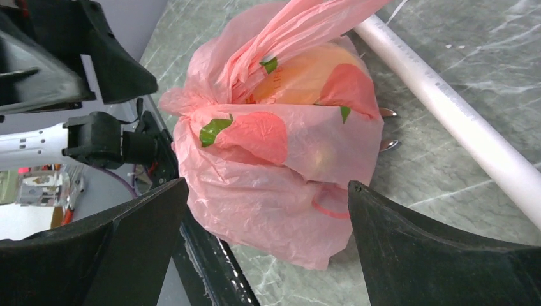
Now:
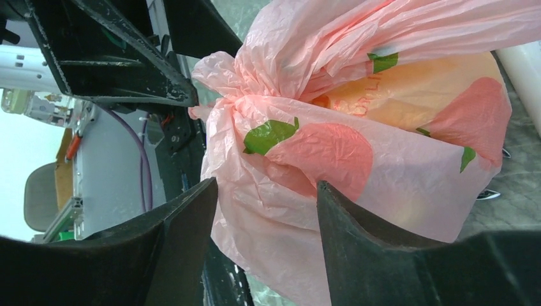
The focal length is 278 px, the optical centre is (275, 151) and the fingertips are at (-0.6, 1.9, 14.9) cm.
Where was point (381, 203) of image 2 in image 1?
[301, 155]
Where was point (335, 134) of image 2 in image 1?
[257, 118]
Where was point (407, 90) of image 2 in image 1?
[295, 81]
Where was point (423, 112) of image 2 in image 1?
[312, 92]
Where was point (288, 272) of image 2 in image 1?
[250, 220]
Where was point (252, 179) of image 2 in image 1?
[209, 162]
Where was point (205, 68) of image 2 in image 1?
[166, 99]
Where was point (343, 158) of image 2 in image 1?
[267, 133]
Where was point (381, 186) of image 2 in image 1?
[297, 144]
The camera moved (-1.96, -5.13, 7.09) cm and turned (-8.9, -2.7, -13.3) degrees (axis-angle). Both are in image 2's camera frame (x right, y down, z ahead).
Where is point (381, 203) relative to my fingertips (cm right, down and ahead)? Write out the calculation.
Match in image 1: (301, 155)
Lens distortion: small
With the camera's turn undone = (301, 155) rotated by (8.9, 2.7, 13.3) degrees = (318, 119)
Disparity in y = 119 - 203 = -84 px
Pixels from centre = 119 - 151 = -32 px
Depth = (focal length * move down - pixels from centre * move ahead) / disparity = (278 * (-5.13) - (-32) * 7.09) / (-84) = (-1426.14 - (-226.88)) / (-84) = -1199.26 / (-84) = 14.3 cm
Right of the camera = (x - centre x) * depth / focal length = (381 - 275) * 14.3 / 278 = 5.5 cm
Down from the camera = (y - centre y) * depth / focal length = (203 - 151) * 14.3 / 278 = 2.7 cm
Offset = (right, down, depth) - fingertips = (5.5, 2.7, 14.3) - (-0.6, 1.9, 14.9) = (6.1, 0.8, -0.6) cm
Between the fingers? no
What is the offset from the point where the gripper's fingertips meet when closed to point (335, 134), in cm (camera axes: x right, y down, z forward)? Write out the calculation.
Match in image 1: (257, 118)
Lens distortion: small
With the camera's turn undone = (257, 118) rotated by (8.9, 2.7, 13.3) degrees = (283, 72)
Disparity in y = 72 - 134 = -62 px
Pixels from centre = 72 - 151 = -79 px
Depth = (focal length * move down - pixels from centre * move ahead) / disparity = (278 * (-5.13) - (-79) * 7.09) / (-62) = (-1426.14 - (-560.11)) / (-62) = -866.03 / (-62) = 14.0 cm
Right of the camera = (x - centre x) * depth / focal length = (335 - 275) * 14.0 / 278 = 3.0 cm
Down from the camera = (y - centre y) * depth / focal length = (134 - 151) * 14.0 / 278 = -0.9 cm
Offset = (right, down, depth) - fingertips = (3.0, -0.9, 14.0) - (-0.6, 1.9, 14.9) = (3.6, -2.8, -0.9) cm
Between the fingers? no
